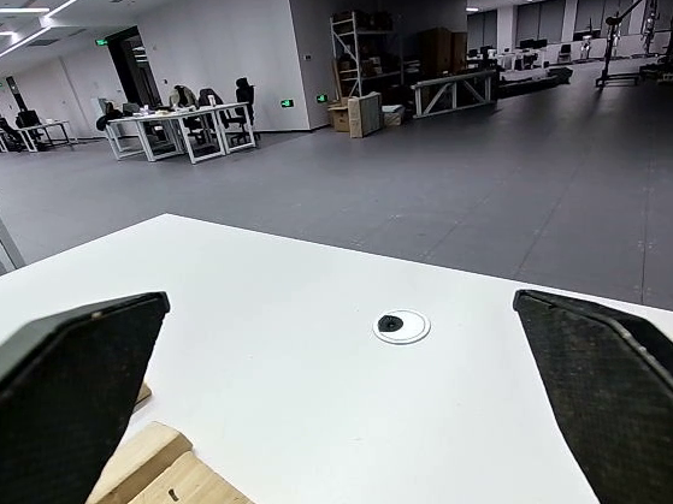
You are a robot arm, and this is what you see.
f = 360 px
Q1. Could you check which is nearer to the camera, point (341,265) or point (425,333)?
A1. Point (425,333)

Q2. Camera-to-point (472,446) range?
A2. Approximately 10 inches

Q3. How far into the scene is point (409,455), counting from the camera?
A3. Approximately 10 inches

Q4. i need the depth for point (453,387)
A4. Approximately 12 inches

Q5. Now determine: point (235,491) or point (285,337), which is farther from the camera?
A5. Point (285,337)

